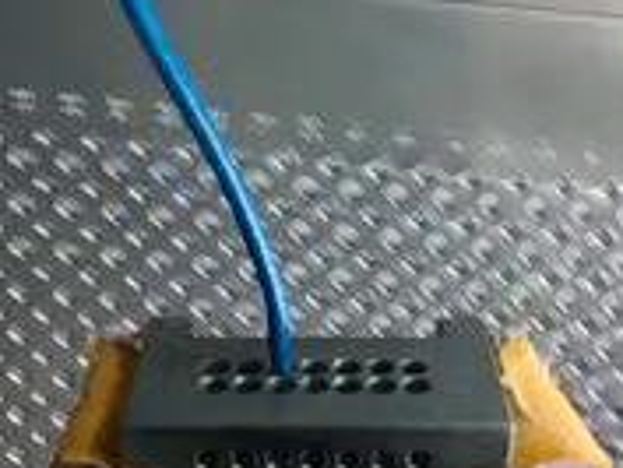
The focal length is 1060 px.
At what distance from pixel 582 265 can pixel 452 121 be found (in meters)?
0.087

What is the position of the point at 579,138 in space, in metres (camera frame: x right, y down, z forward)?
(0.112, -0.040, 0.445)

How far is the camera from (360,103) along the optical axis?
43.9cm

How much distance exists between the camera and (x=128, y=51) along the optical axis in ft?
1.418

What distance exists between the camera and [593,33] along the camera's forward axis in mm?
431

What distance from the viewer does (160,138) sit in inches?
17.46

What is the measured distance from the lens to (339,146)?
44.5cm

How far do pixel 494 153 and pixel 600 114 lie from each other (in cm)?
4.6

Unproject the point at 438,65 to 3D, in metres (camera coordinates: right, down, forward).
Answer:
(0.052, -0.069, 0.435)

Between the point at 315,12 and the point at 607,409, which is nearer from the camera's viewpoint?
the point at 315,12

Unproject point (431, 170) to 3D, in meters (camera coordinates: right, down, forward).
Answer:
(0.051, -0.027, 0.450)

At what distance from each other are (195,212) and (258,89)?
0.197ft

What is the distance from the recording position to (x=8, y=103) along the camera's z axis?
0.438 metres

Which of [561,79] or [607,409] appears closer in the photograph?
[561,79]

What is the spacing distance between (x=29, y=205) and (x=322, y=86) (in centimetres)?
13.6

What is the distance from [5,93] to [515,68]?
0.692 feet

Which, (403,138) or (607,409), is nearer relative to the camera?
(403,138)

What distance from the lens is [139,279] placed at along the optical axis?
46.4 centimetres

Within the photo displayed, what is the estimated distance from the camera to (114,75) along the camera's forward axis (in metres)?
0.435

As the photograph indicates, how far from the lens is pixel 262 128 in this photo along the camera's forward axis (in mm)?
443

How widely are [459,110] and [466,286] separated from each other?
0.079m
